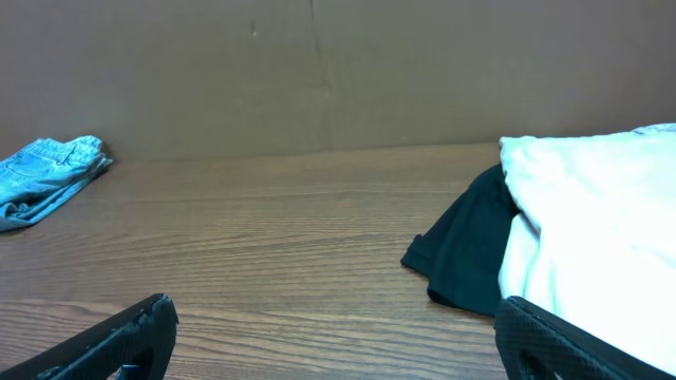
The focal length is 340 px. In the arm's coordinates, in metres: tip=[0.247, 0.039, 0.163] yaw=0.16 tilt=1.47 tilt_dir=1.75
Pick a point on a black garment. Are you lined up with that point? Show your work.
Black garment: pixel (456, 253)
Where the gripper would land if lowered straight down: below the picture
Offset right in the picture ≈ 0.098 m
Offset up in the picture ≈ 0.196 m
Picture right, in the arm's axes = (cos(yaw), sin(yaw)) = (cos(0.16), sin(0.16)) = (0.987, 0.159)
Picture up, in the arm's axes = (-sin(yaw), cos(yaw)) = (-0.159, 0.987)
Move = offset right × picture right + offset up × picture up = 0.098 × (0.987, 0.159) + 0.196 × (-0.159, 0.987) = (0.066, 0.209) m
Target = tip + move = (0.247, 0.039) + (0.066, 0.209) = (0.313, 0.248) m
Length of the move = √(0.066² + 0.209²) = 0.219 m
Lined up (within 0.02 m)? 0.219 ≥ 0.02, so no
